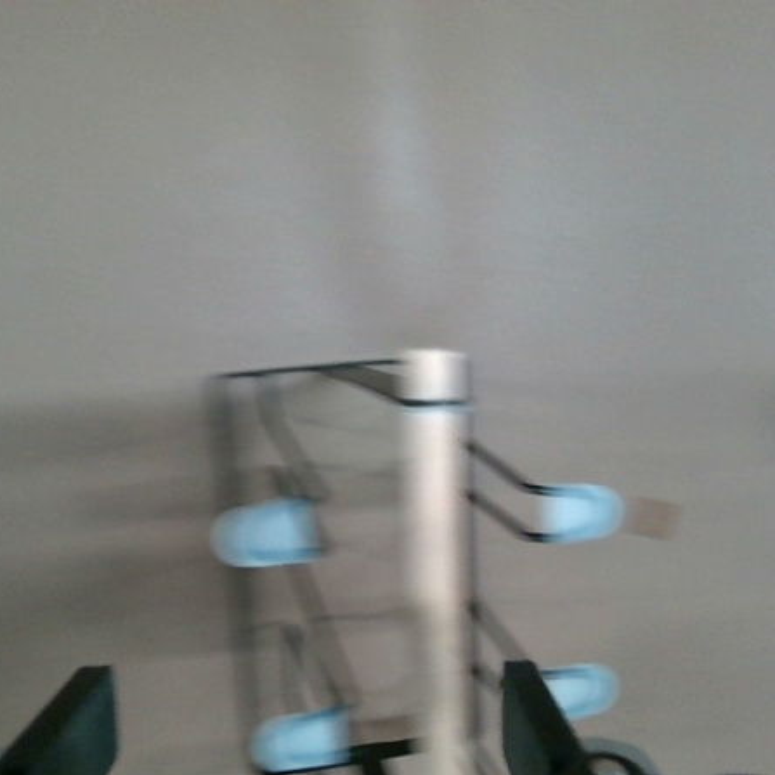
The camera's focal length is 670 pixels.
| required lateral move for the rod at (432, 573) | right |
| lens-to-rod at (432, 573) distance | 22.6 cm |
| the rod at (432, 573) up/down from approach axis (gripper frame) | 0.7 cm up |
